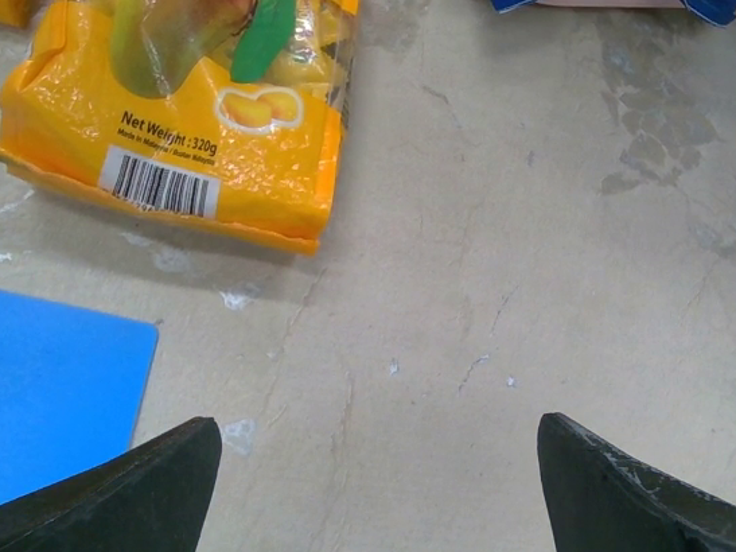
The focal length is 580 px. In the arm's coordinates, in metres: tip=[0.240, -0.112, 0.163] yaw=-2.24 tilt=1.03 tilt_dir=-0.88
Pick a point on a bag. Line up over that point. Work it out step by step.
Bag: at (172, 97)
Spot straight below the gripper: (290, 426)
Gap right in the picture ≈ -0.061 m
Gap up in the picture ≈ 0.125 m
Picture right, in the arm's axes = (cos(yaw), sin(yaw)) = (cos(-2.24), sin(-2.24)) = (-0.620, -0.784)
Picture up, in the arm's axes = (-sin(yaw), cos(yaw)) = (0.784, -0.620)
Move = gap right × picture right + gap up × picture up = -0.061 × (-0.620, -0.784) + 0.125 × (0.784, -0.620) = (0.136, -0.030) m
Target = tip + move = (0.240, -0.112) + (0.136, -0.030) = (0.376, -0.142) m
Length of the move = √(0.136² + (-0.030)²) = 0.139 m
Already lined up (within 0.02 m)? 0.139 ≥ 0.02, so no
